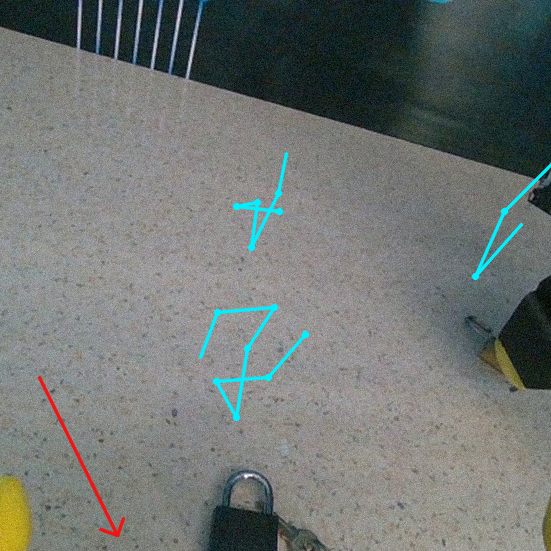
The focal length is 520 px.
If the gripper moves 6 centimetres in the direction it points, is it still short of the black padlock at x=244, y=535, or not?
Yes
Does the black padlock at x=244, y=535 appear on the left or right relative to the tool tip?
left
